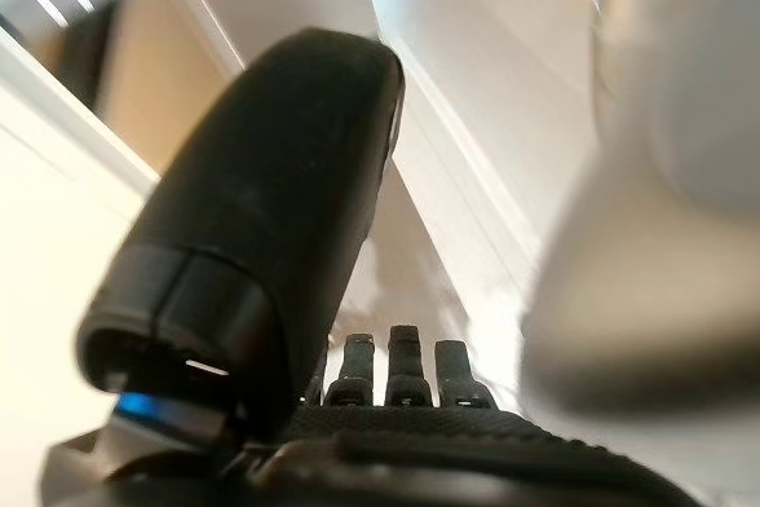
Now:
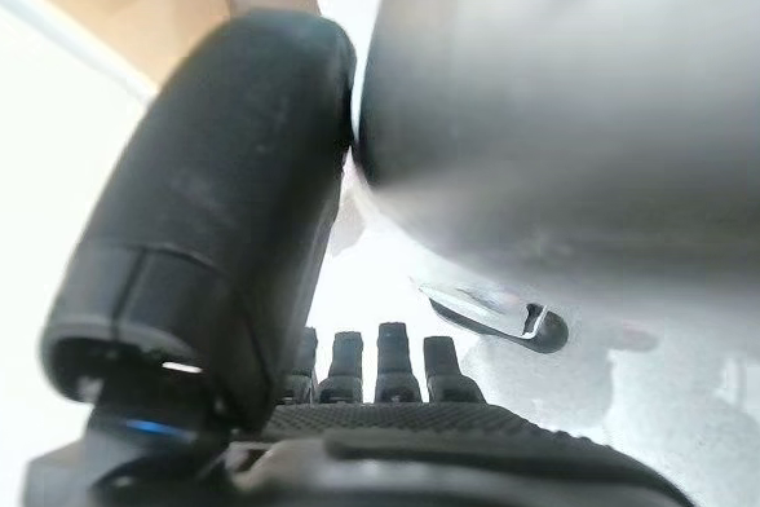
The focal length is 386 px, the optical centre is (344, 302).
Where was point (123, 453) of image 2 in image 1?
moved
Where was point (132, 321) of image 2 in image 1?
moved
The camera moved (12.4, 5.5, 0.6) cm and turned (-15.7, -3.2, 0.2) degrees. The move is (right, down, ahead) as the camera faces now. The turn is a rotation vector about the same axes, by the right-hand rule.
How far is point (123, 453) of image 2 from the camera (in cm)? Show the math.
Match in image 1: it moved, so can't triangulate
Depth by eye ≈ 5.0 cm
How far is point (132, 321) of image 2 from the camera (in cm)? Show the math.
Match in image 1: it moved, so can't triangulate
Depth by eye ≈ 4.5 cm
